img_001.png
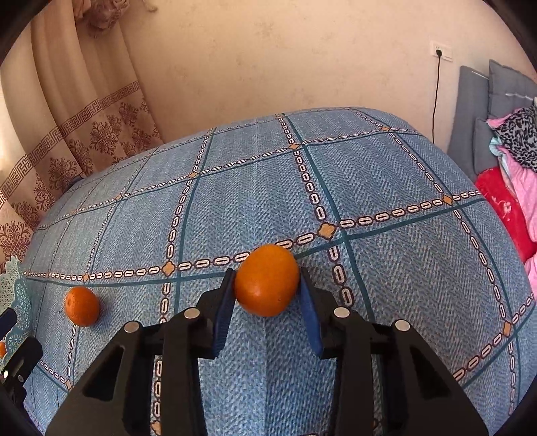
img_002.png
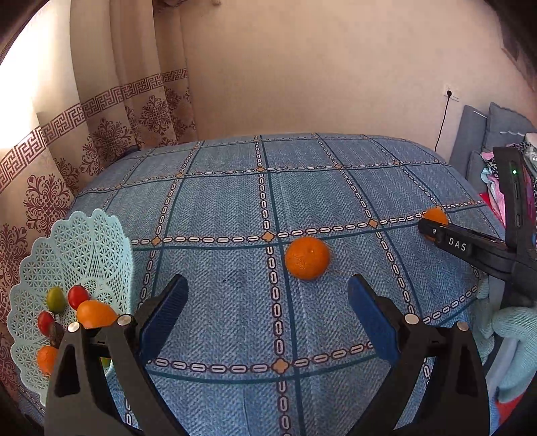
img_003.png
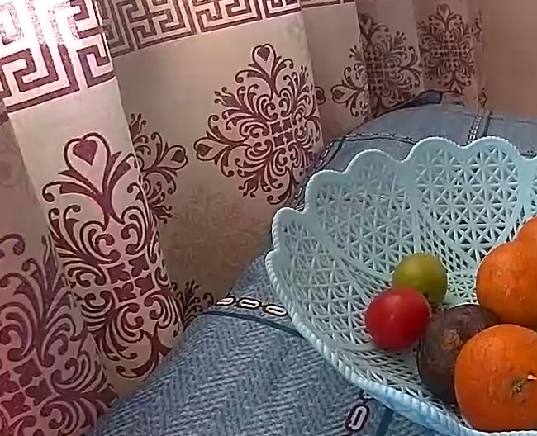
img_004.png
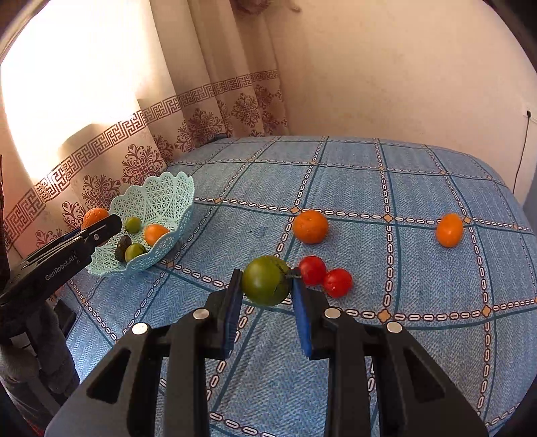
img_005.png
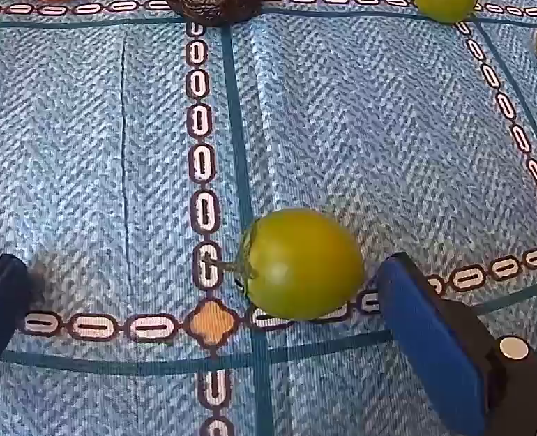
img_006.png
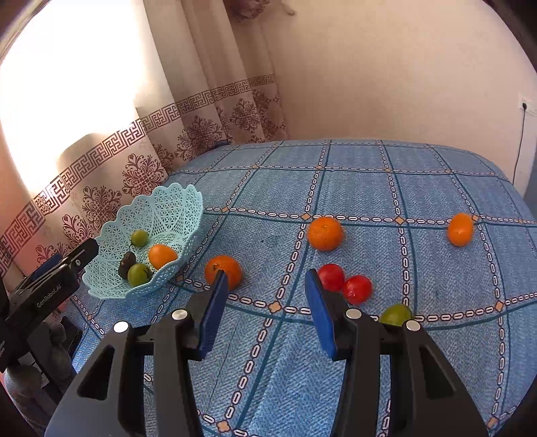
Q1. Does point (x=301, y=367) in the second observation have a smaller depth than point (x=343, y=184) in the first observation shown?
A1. Yes

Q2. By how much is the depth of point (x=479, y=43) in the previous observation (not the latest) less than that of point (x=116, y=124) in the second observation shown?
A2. 219 millimetres

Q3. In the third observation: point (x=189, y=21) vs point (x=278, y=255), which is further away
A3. Point (x=189, y=21)

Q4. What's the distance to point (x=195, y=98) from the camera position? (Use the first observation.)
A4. About 795 millimetres

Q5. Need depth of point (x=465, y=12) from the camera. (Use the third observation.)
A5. About 722 millimetres

